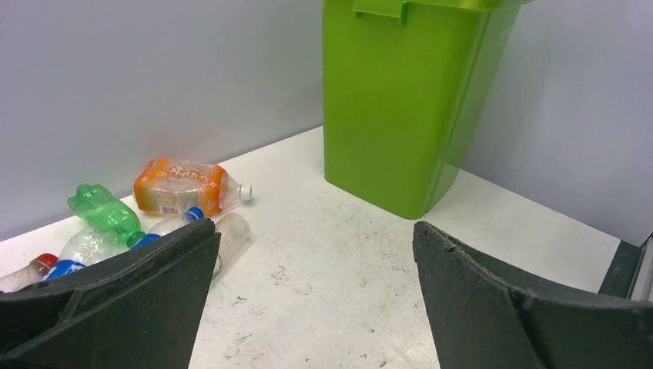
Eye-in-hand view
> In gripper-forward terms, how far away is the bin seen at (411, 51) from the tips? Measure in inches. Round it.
Roughly 14in.
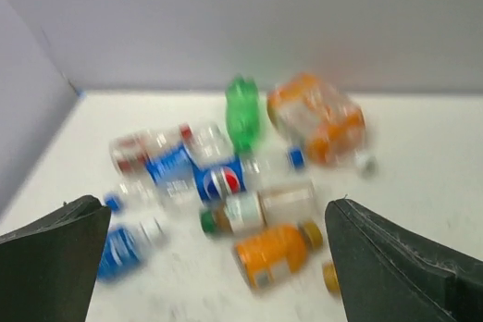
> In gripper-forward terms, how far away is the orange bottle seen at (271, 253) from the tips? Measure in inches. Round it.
Roughly 6in.
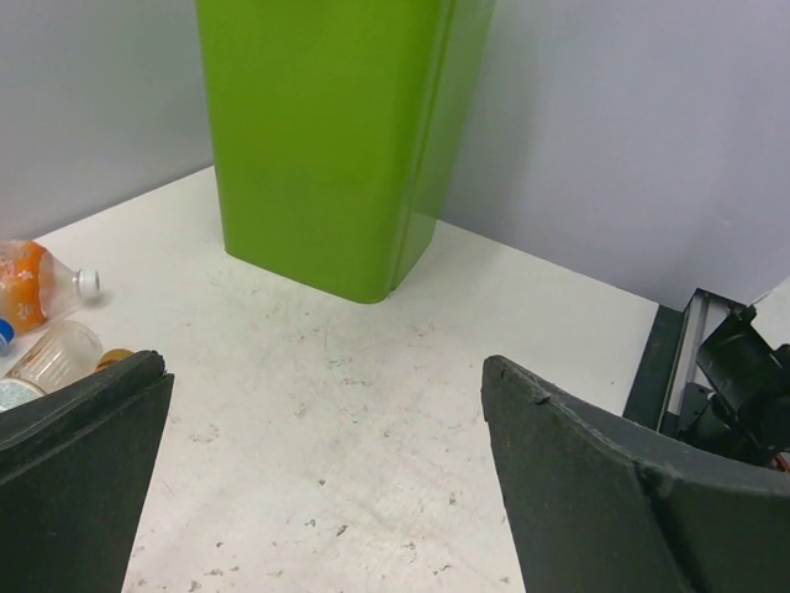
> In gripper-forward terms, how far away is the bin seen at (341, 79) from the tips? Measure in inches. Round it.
Roughly 15in.
